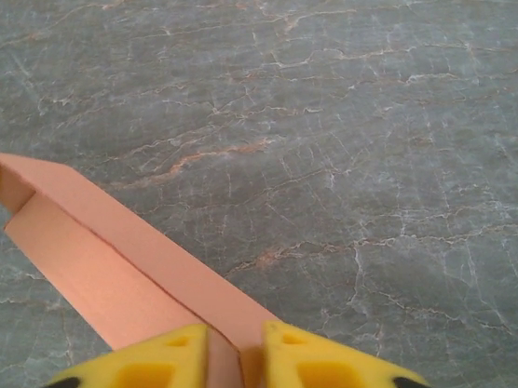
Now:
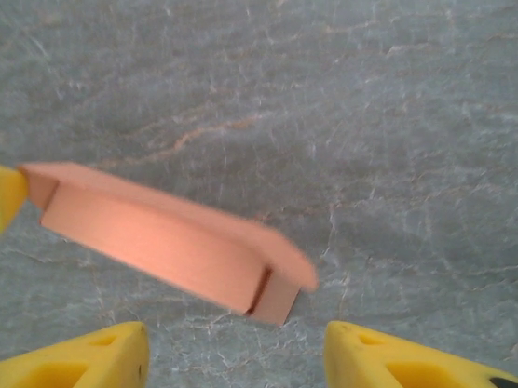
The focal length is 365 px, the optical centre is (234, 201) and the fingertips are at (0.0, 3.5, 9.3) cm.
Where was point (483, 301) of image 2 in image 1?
out of view
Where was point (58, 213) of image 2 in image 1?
[25, 226]
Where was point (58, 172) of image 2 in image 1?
[32, 172]
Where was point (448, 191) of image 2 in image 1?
[491, 229]
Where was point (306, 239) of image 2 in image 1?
[328, 282]
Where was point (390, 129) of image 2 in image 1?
[418, 160]
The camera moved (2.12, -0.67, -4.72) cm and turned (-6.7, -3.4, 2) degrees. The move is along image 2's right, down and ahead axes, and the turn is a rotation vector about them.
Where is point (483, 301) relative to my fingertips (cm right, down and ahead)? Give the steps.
Match in image 1: out of view, so can't triangulate
Estimated depth ≈ 24.3 cm
Right of the camera ≈ 16.8 cm
Down from the camera ≈ 6.7 cm
From the fingertips = (right, down, depth) - fingertips = (16.8, 6.7, 24.3) - (0.0, 3.5, 9.3) = (16.8, 3.2, 15.0) cm
Would the fingertips close on that exact spot? no
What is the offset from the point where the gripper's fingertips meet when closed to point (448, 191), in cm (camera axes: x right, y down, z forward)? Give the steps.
Match in image 1: (491, 229)
Lens distortion: small
Without the rotation = (491, 229) rotated by (6.7, 3.4, -2) degrees = (525, 177)
Parallax in x = 525 - 448 = 77 px
Pixels from centre = 525 - 234 = 291 px
Depth = (focal length * move right - pixels from centre * move ahead) / parallax = (365 * 2.12 - 291 * (-4.72)) / 77 = (773.8 - (-1373.52)) / 77 = 2147.32 / 77 = 27.9 cm
Right of the camera = (x - centre x) * depth / focal length = (448 - 234) * 27.9 / 365 = 16.4 cm
Down from the camera = (y - centre y) * depth / focal length = (191 - 201) * 27.9 / 365 = -0.8 cm
From the fingertips = (right, down, depth) - fingertips = (16.4, -0.8, 27.9) - (0.0, 3.5, 9.3) = (16.4, -4.3, 18.6) cm
Would the fingertips close on that exact spot? no
